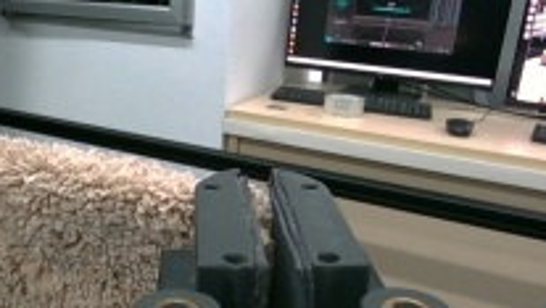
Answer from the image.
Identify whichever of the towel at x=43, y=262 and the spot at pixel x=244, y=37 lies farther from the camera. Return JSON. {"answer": "spot at pixel x=244, y=37"}
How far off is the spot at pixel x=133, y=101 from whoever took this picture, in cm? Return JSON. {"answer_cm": 156.1}
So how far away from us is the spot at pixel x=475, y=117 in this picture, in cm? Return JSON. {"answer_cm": 160.3}
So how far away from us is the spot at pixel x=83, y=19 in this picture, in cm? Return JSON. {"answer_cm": 155.8}
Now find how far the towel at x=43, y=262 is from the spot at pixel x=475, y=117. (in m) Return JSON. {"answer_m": 1.586}
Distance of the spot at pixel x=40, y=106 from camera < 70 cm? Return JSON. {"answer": false}
